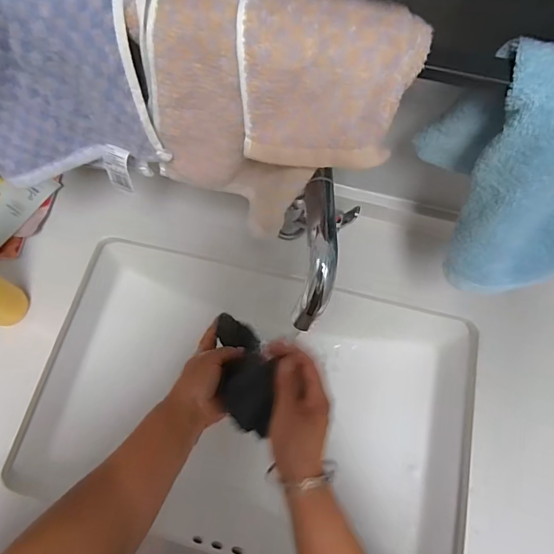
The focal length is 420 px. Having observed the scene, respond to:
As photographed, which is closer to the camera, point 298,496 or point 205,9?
point 205,9

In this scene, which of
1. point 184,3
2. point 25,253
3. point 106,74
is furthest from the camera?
point 25,253

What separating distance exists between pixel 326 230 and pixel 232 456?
394 millimetres

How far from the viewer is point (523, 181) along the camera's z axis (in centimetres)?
29.5

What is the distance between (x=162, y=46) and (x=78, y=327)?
0.421 m

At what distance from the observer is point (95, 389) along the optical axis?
603 millimetres

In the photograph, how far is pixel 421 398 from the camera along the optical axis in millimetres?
615

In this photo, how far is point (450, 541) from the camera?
0.504 meters

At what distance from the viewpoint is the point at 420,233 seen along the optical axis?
22.38 inches

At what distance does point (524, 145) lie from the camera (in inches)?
10.97

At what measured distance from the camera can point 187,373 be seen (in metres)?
0.464

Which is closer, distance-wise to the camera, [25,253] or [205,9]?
[205,9]

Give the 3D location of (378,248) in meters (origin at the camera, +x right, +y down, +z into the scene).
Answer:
(0.138, -0.041, 0.593)

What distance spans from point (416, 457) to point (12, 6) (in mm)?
647

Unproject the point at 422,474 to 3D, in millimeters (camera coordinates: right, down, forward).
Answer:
(189, 260, 577)

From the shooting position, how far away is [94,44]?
25.8cm

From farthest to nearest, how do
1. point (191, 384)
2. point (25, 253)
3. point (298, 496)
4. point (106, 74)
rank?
point (25, 253) → point (191, 384) → point (298, 496) → point (106, 74)

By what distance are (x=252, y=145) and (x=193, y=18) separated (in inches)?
3.43

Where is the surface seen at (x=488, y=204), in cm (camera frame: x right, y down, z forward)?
(15.6, -5.5, 32.8)

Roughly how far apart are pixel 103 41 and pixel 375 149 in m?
0.189

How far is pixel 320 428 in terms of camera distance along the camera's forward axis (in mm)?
399

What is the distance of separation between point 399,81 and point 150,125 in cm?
17.8

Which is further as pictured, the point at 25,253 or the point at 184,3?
the point at 25,253
